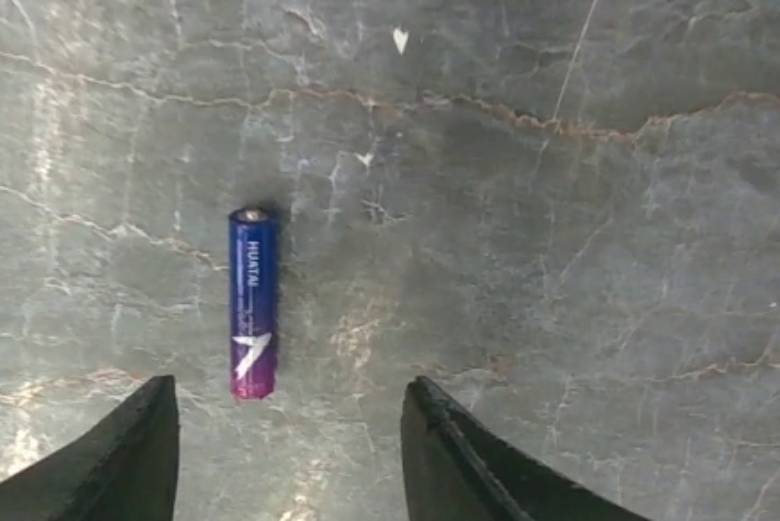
how much to nudge the hand left or right for the purple-blue battery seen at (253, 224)
No need to be exact. Tell me briefly.
=> About 8 millimeters left.
What's the range from the camera to the purple-blue battery? No need to be exact. Tell me briefly.
=> 160 millimeters or so.
